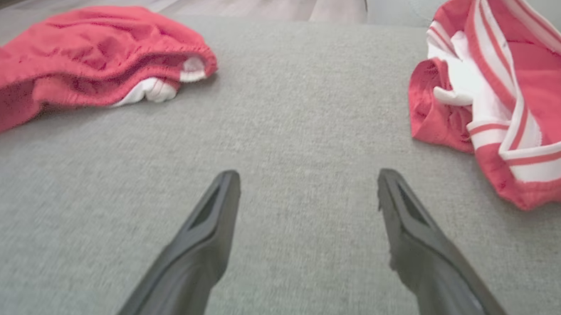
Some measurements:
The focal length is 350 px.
Operator: From where the camera stands, is the point at (121, 11) or the point at (405, 153) closer?
Robot: Should be the point at (405, 153).
Operator: how far away is the point at (121, 11) from the point at (23, 188)
Report lengths in inches.
Robot: Somewhere around 7.2 inches.
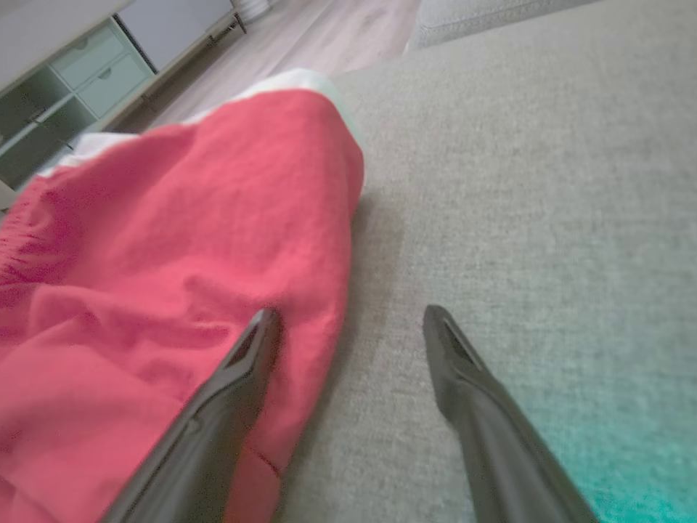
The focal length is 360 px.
Operator: From where the camera stands, is the point at (185, 192) or the point at (457, 412) closer?
Robot: Should be the point at (457, 412).
Operator: how far away is the point at (185, 192) from the point at (457, 412)
Report lengths in inches.
Robot: Somewhere around 4.2 inches.
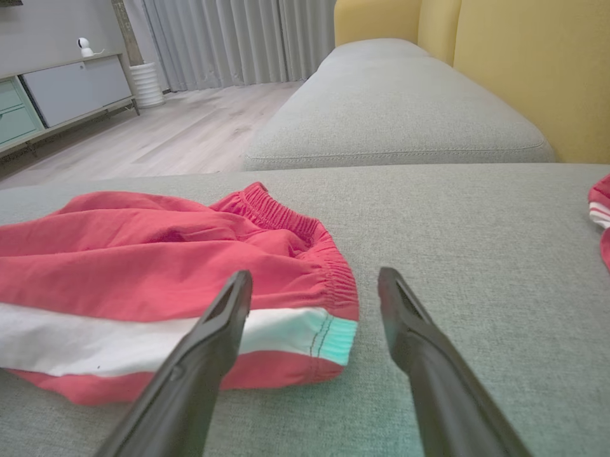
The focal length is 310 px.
Operator: From where the camera stands, is the point at (125, 32) or the point at (558, 195) closer?
Robot: Should be the point at (558, 195).
Operator: how far away is the point at (558, 195) from the point at (207, 369)
Report lengths in inches.
Robot: Somewhere around 12.6 inches.
